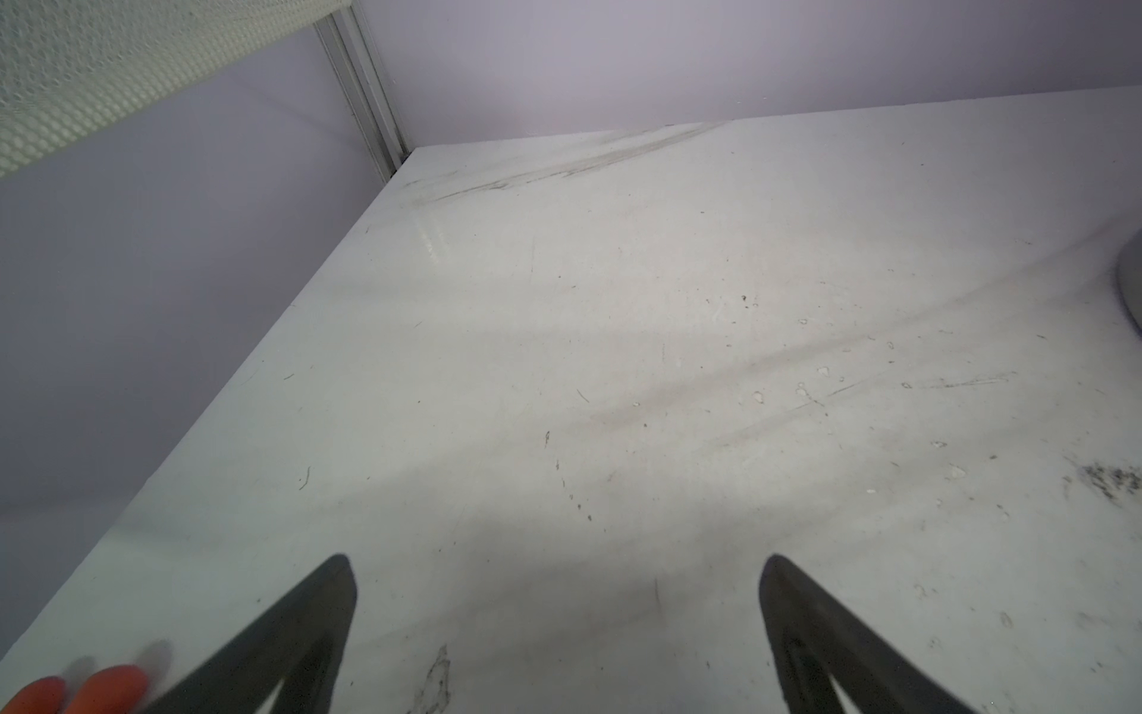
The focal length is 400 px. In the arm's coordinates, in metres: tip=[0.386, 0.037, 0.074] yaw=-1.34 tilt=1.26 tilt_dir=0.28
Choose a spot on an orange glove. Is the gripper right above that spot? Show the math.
Orange glove: at (113, 690)
Where the gripper would land: (583, 642)
Error right in the image ≈ -0.157 m
Error up in the image ≈ -0.008 m
Image right, in the arm's axes = (cos(yaw), sin(yaw)) = (cos(-1.34), sin(-1.34)) = (0.229, -0.973)
Image up, in the arm's axes = (-sin(yaw), cos(yaw)) = (0.973, 0.229)
Move = error right × image right + error up × image up = -0.157 × (0.229, -0.973) + (-0.008) × (0.973, 0.229) = (-0.044, 0.151) m
Target = tip + move = (0.386, 0.037) + (-0.044, 0.151) = (0.342, 0.188) m
Distance to move = √((-0.044)² + 0.151²) = 0.157 m
Lined up (within 0.02 m)? 0.157 ≥ 0.02, so no
